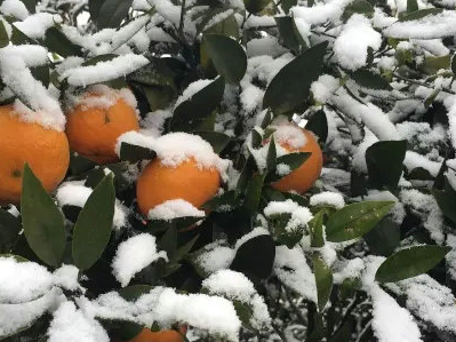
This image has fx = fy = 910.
distance from camera to the orange located at (x=12, y=153)?
A. 0.625 m
B. 0.200 m
C. 0.354 m
=> A
Tell me how long the green leaf located at (x=41, y=221) is, end to end.
A. 0.066 m
B. 0.130 m
C. 0.034 m
D. 0.255 m
=> A
Give the depth of the green leaf located at (x=41, y=221) relative to the camera.
A. 0.569 m
B. 0.333 m
=> A
